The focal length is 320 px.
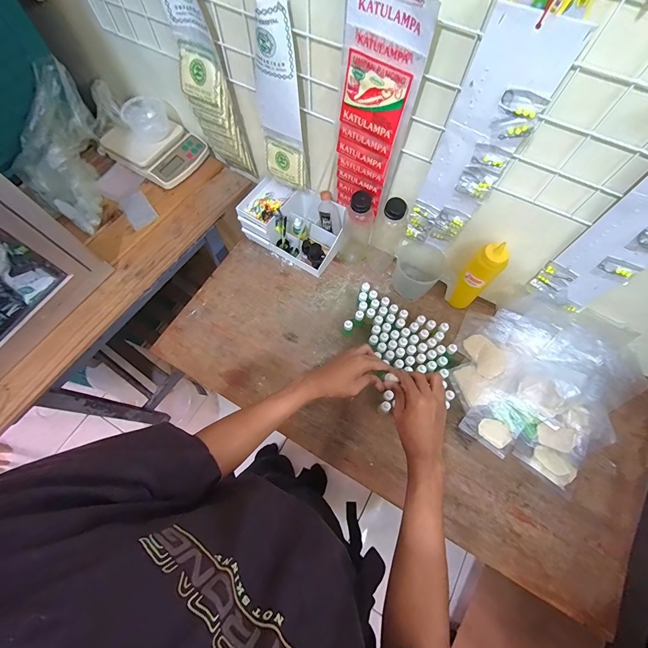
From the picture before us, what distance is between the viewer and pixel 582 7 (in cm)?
30.3

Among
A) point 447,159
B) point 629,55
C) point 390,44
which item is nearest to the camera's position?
point 629,55

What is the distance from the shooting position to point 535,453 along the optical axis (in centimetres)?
61.0

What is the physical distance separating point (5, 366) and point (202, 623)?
0.64 meters

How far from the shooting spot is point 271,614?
0.756 feet

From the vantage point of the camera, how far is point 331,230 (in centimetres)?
75.4

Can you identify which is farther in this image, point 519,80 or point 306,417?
point 306,417

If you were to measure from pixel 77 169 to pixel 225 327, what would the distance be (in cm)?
45.8

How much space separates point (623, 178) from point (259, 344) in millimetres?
652

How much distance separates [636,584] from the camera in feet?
1.90

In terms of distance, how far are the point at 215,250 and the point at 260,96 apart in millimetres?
400

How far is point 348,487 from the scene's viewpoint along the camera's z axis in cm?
125.2

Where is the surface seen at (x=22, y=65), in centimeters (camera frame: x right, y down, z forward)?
(-63.4, -54.4, 66.8)

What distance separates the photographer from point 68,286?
1.983ft

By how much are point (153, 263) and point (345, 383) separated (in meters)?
0.49

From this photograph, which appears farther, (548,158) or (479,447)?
(479,447)

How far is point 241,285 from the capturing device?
76.1 centimetres

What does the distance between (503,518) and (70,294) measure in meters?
0.92

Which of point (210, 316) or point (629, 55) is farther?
point (210, 316)

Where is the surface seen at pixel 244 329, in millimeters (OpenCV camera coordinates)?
(-181, 13, 722)

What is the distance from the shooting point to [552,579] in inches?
21.67

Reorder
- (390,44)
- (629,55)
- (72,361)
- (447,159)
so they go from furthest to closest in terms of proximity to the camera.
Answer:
(72,361) → (447,159) → (390,44) → (629,55)

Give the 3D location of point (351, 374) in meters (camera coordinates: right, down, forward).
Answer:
(0.044, 0.079, 0.499)
